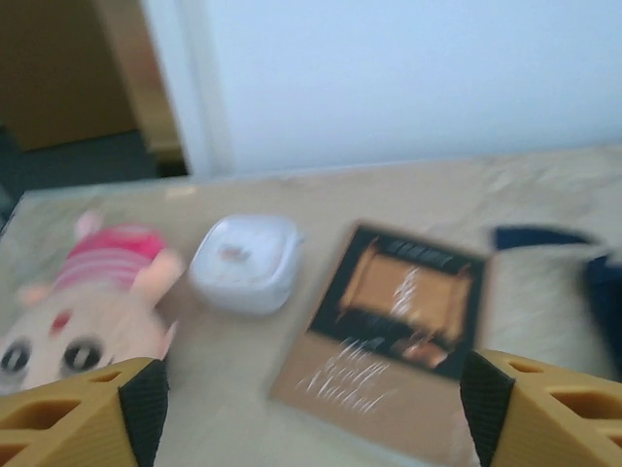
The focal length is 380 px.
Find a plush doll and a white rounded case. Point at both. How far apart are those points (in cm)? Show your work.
Plush doll: at (86, 302), depth: about 25.9 cm
White rounded case: at (244, 263), depth: about 34.4 cm
Offset in the image plane: about 9.7 cm
Depth offset = 34.4 - 25.9 = 8.5 cm
Total distance = sqrt(offset in the image plane^2 + depth offset^2) = sqrt(9.7^2 + 8.5^2) = 12.9 cm
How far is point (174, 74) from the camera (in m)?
0.455
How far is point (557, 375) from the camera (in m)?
0.074
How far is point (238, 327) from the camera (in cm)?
33.9
